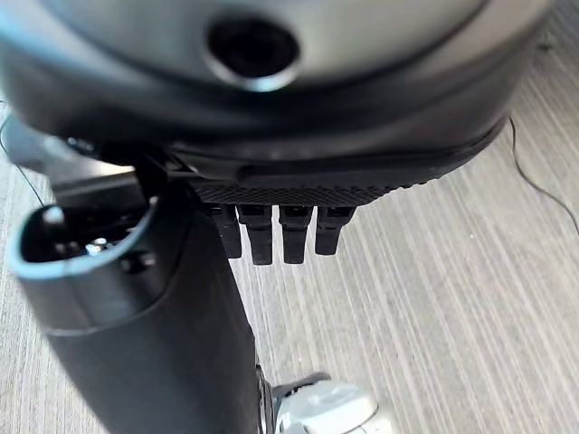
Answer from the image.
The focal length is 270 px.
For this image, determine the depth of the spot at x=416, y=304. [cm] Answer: 62.4 centimetres.
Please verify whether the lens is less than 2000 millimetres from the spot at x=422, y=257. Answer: Yep.
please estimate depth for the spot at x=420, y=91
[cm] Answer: 4.7 centimetres.
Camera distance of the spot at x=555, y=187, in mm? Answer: 726 millimetres.
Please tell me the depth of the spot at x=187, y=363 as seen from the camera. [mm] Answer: 61 millimetres.
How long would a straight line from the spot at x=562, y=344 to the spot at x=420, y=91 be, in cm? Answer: 83.8 centimetres.
